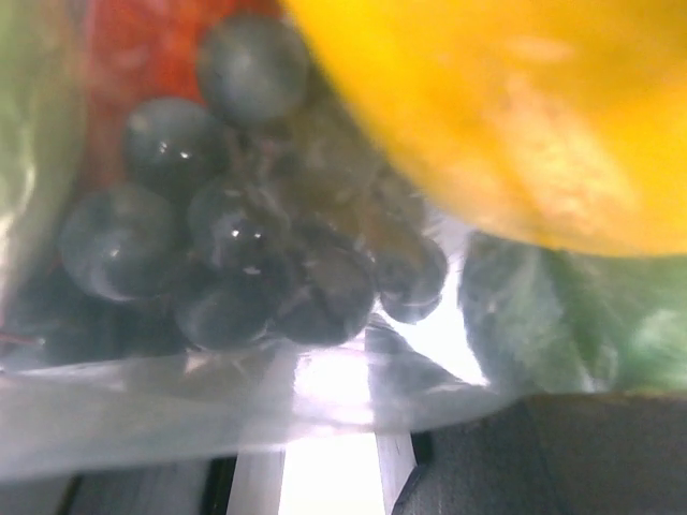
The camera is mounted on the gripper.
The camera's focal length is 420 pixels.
Check which of the point at x=440, y=446 and the point at x=334, y=493 is farther from the camera.
the point at x=334, y=493

Quick one: depth of the point at x=634, y=470?
2.9 cm

Is the camera more than 40 cm away from the point at x=316, y=485?
no

Is the point at x=589, y=491 or is the point at x=192, y=467 the farther one from the camera?
the point at x=192, y=467

The point at x=136, y=481 — depth?
3.8 cm

